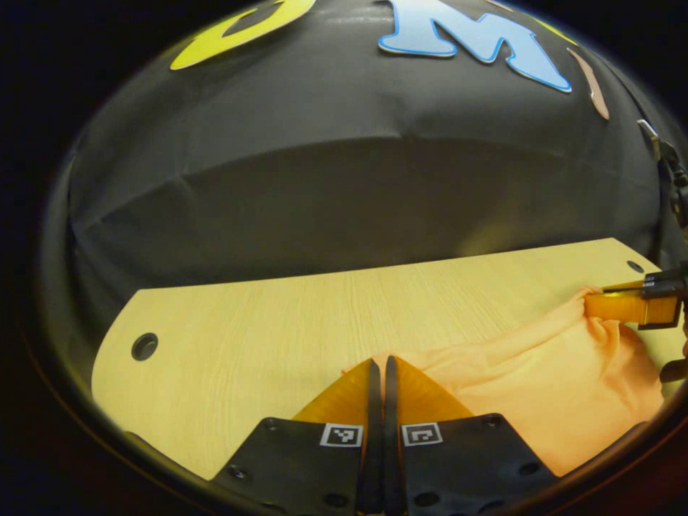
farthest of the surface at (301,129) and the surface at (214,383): The surface at (301,129)
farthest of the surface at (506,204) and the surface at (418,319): The surface at (506,204)
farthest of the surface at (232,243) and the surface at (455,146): The surface at (232,243)
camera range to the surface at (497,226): 12.0 inches
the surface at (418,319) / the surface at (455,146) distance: 10.5 inches
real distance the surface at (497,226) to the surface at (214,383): 17.4 inches
